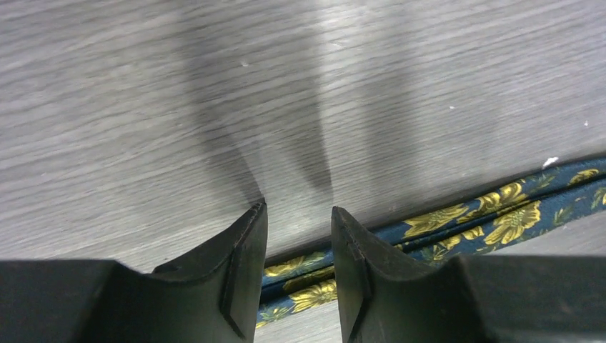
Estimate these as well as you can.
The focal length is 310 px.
(1) Now determine: pixel (73, 321) or pixel (345, 189), which is farther from the camera?
Solution: Pixel (345, 189)
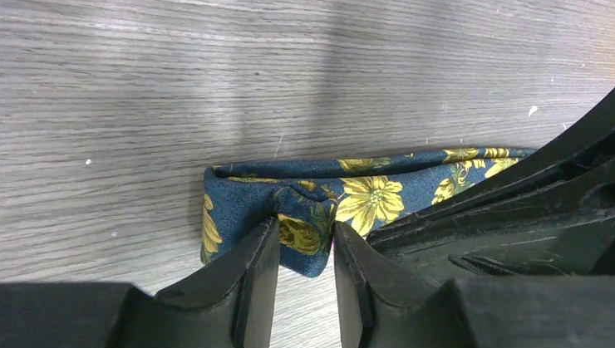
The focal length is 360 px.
(2) Now determine: pixel (407, 184) or pixel (541, 237), which is farther from the camera?
Solution: Pixel (407, 184)
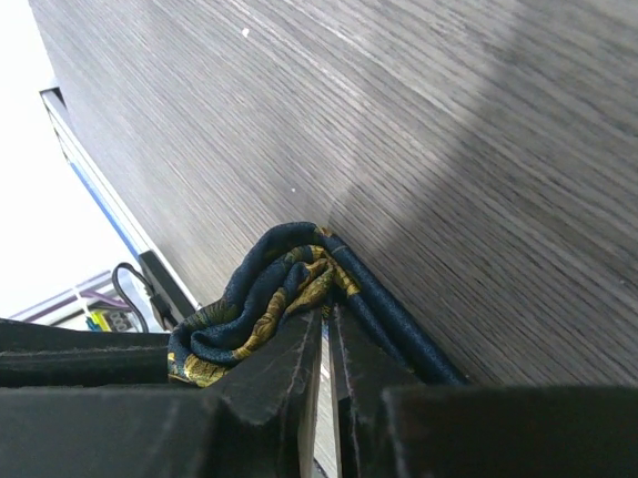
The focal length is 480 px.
(3) Now determine: pixel (472, 176) or pixel (19, 10), which is farther from the camera?
Solution: Pixel (19, 10)
